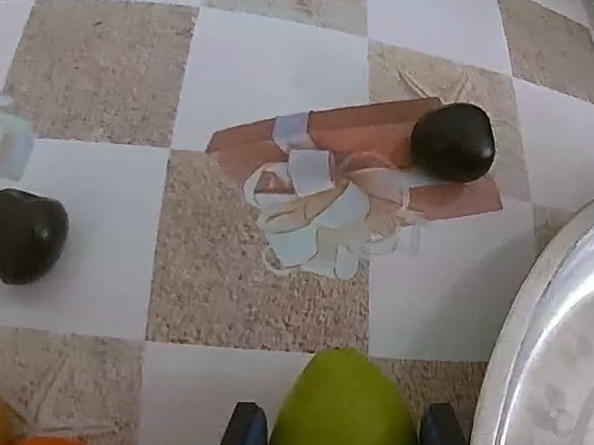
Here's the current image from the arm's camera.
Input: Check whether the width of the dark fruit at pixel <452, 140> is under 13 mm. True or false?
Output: false
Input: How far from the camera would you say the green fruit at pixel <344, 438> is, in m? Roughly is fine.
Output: 0.11 m from the camera.
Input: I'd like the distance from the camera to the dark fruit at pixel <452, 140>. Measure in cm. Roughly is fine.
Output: About 17 cm.
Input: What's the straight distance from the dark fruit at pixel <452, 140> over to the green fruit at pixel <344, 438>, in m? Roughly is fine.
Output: ~0.10 m
